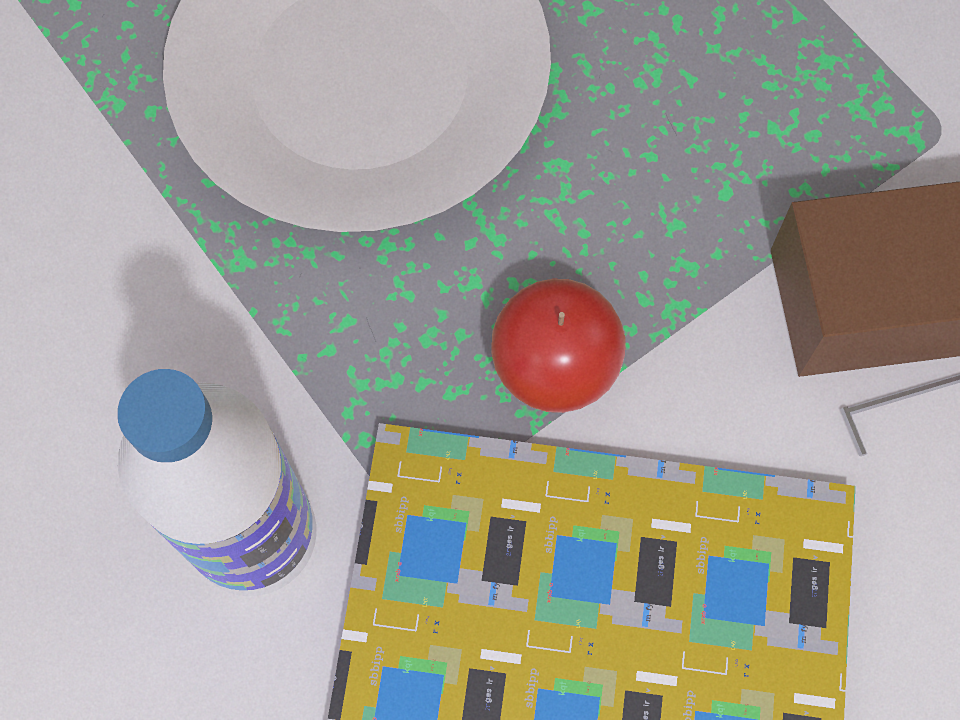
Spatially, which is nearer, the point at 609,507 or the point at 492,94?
the point at 609,507

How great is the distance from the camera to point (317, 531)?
2.120ft

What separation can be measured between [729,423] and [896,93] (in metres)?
0.206

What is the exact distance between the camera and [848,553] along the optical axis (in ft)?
2.056

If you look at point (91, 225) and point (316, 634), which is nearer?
point (316, 634)

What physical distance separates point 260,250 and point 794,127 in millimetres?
284

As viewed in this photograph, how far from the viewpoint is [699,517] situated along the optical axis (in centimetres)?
63.3

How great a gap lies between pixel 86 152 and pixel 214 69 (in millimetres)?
80

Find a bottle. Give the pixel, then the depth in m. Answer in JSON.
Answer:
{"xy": [214, 482], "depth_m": 0.497}

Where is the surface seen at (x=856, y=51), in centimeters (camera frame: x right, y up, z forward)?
(20.0, 16.4, 73.1)

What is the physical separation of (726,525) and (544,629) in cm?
9.7

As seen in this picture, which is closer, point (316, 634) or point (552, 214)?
point (316, 634)

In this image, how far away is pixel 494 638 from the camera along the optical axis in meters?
0.615

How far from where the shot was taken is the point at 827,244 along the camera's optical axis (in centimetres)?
63.2

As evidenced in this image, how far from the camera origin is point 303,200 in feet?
2.258

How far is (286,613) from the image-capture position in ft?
2.077

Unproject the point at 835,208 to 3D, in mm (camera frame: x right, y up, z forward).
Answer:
(165, 70, 638)

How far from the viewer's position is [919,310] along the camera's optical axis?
0.620 m
